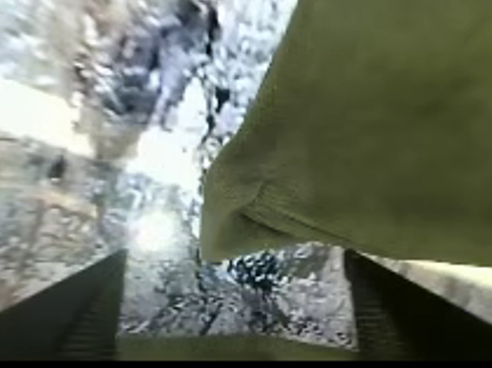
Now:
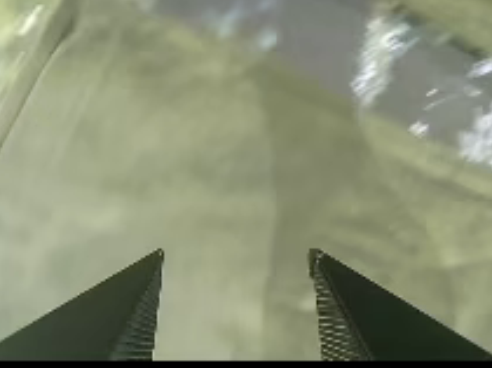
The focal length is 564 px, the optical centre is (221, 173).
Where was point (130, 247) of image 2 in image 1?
out of view
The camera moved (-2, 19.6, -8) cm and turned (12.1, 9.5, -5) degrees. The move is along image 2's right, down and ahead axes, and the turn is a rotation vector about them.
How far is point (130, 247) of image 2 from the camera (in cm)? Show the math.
In image 1: out of view, so can't triangulate
Depth: about 32.0 cm
